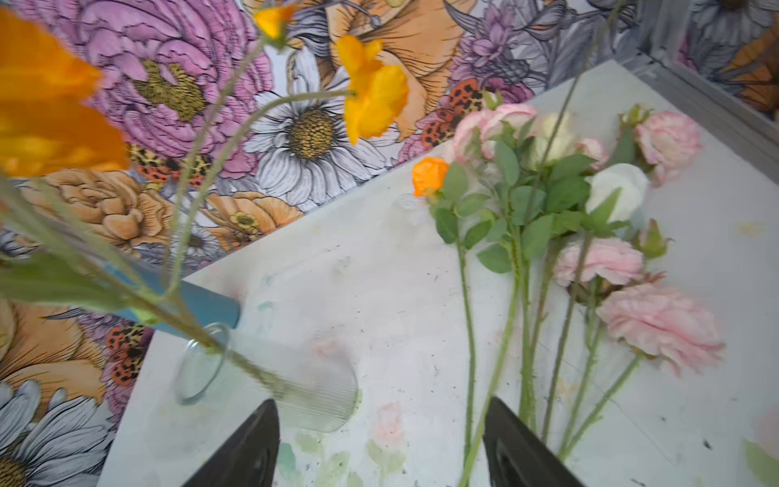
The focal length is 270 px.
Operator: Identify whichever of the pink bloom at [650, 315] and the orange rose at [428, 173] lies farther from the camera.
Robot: The orange rose
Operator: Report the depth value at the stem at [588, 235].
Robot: 285 mm
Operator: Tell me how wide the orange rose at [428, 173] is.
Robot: 53 mm
